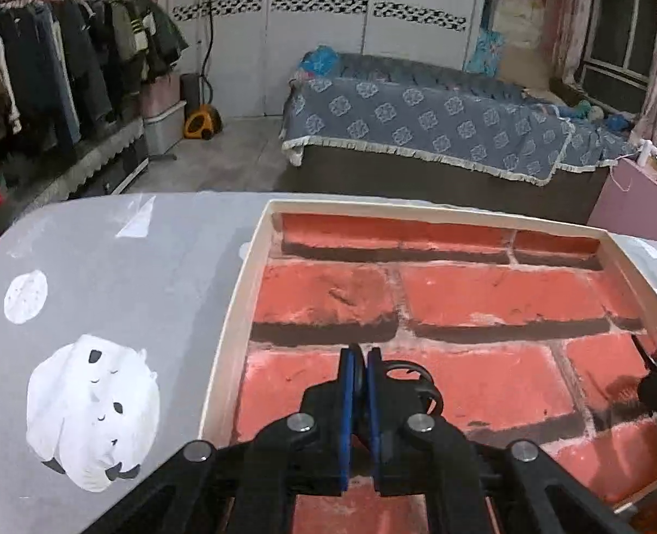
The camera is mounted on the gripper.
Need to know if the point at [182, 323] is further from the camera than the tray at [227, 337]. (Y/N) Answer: Y
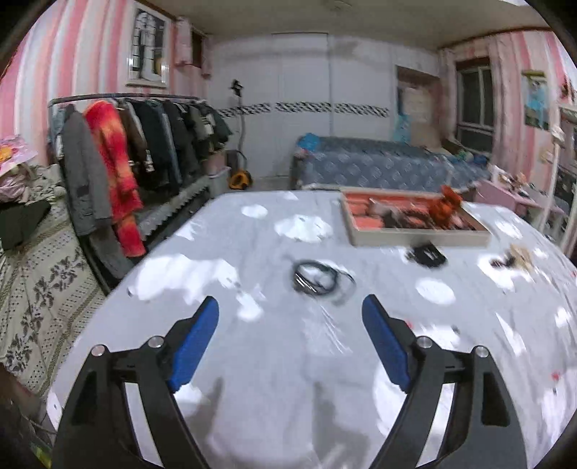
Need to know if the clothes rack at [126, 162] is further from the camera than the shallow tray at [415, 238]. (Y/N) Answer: Y
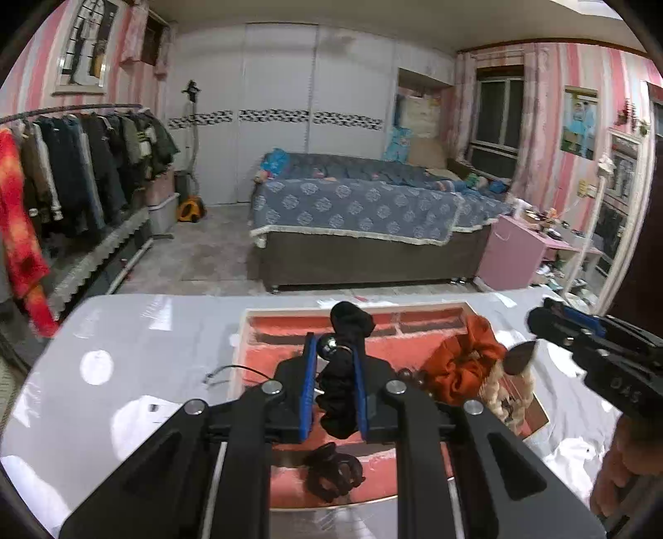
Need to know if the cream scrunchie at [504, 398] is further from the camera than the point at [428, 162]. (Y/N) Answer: N
